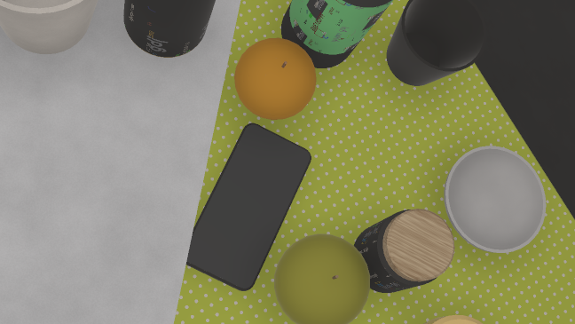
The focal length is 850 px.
> Say how far the spot at [361, 65] is from the bowl at pixel [494, 200].
18.8 centimetres.
> What's the depth of the bowl at pixel [494, 200] in this frame?
83.8 centimetres.
> The spot at [140, 227] is how far from the cup at pixel [436, 36]?
44.5 centimetres.
> How far is the cup at pixel [436, 36] from where the picture was taken?
85.6 centimetres.
> Depth estimate for the spot at [133, 51], please.
54.3 centimetres.
> Quick check: how far is the spot at [216, 248] from the spot at [133, 51]?
26.9 centimetres.
> Can you tell me whether the spot at [456, 181] or the spot at [140, 227] is closer to the camera?
The spot at [140, 227].
